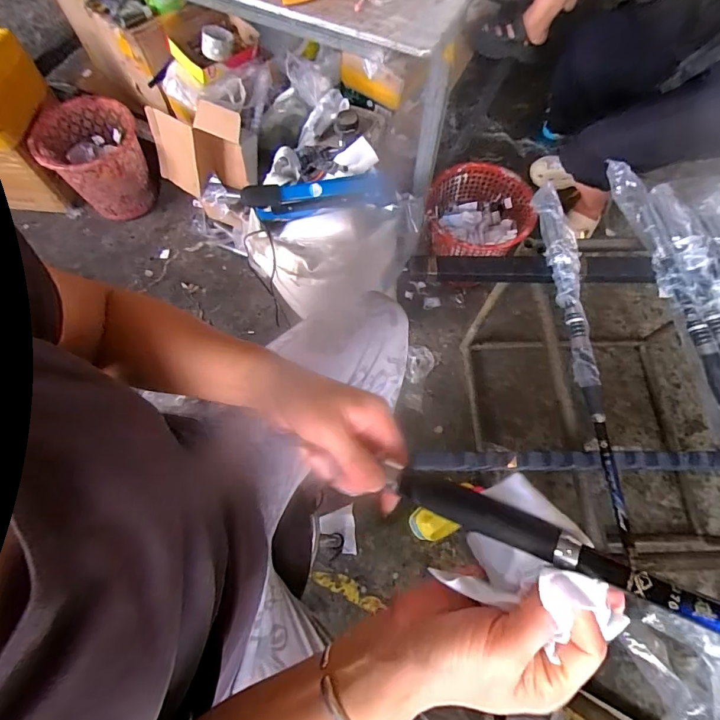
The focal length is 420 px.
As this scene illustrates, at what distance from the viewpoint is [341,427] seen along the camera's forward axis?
30.0 cm

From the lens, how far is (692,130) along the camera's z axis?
87.7cm

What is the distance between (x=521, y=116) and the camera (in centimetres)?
141.7

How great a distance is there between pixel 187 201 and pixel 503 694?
1488mm

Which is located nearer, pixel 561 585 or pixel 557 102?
pixel 561 585

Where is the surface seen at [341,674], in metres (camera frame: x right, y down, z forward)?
(-0.012, 0.195, 0.261)

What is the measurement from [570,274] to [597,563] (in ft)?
1.802

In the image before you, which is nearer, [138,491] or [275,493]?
[138,491]

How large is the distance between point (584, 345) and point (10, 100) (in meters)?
1.685

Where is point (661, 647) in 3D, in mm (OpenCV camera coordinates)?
(353, 337, 492)

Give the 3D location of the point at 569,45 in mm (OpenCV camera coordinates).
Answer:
(577, -865, 1158)

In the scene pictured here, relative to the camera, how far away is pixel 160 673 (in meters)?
0.246

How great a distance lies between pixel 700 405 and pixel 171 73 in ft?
5.455

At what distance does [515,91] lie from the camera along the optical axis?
1356mm

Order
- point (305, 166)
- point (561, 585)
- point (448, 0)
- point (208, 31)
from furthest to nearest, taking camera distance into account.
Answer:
1. point (208, 31)
2. point (305, 166)
3. point (448, 0)
4. point (561, 585)

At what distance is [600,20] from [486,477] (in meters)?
1.209

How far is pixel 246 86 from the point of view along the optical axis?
1.168 meters

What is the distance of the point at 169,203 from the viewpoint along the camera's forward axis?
54.58 inches

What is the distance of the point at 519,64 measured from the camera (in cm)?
132.8

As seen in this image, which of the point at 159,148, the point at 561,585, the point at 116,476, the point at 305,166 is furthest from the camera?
the point at 159,148

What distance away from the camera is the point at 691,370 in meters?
1.148

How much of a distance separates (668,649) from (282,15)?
90.8cm
